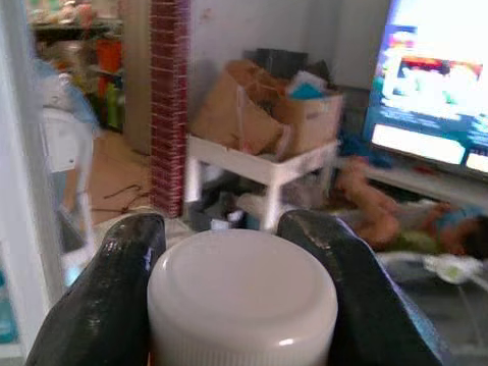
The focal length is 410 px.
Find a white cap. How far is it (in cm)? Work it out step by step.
Pixel: (242, 302)
Opposite edges: (152, 332), (331, 332)
Size in the image = 331 - 152 = 179 px
Physical size ≈ 2.7 cm
Depth = focal length × physical size / size in the image = 410 × 2.7 / 179 = 6.2 cm
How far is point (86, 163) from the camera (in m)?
0.947
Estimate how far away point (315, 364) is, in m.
0.061
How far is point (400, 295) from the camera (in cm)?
6.5
